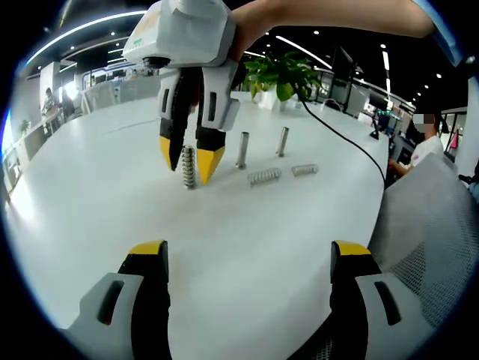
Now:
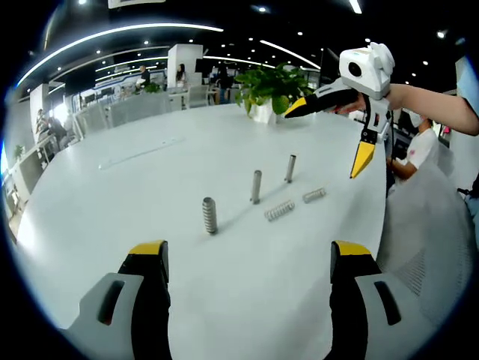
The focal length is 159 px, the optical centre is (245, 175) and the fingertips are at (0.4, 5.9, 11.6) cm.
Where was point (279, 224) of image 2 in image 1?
[263, 190]
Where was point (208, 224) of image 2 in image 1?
[187, 176]
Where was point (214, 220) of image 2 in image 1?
[194, 173]
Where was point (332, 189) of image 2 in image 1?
[325, 168]
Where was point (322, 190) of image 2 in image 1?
[314, 167]
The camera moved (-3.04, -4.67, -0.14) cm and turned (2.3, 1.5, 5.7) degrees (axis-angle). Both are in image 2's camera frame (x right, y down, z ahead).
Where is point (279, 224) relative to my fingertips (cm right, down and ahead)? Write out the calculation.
Match in image 1: (263, 190)
Lens distortion: too large to triangulate
Depth by eye ≈ 22.4 cm
Right of the camera ≈ 5.1 cm
Down from the camera ≈ 7.3 cm
From the fingertips = (right, down, depth) - fingertips = (5.1, 7.3, 22.4) - (0.4, 5.9, 11.6) = (4.7, 1.4, 10.8) cm
If I closed now, would that point be between the fingertips? no
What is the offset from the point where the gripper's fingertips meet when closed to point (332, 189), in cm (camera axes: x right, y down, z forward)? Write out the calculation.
Match in image 1: (325, 168)
Lens distortion: too large to triangulate
Depth by eye ≈ 30.2 cm
Right of the camera ≈ 18.6 cm
Down from the camera ≈ 3.0 cm
From the fingertips = (right, down, depth) - fingertips = (18.6, 3.0, 30.2) - (0.4, 5.9, 11.6) = (18.2, -2.9, 18.6) cm
If I closed now, would that point be between the fingertips? no
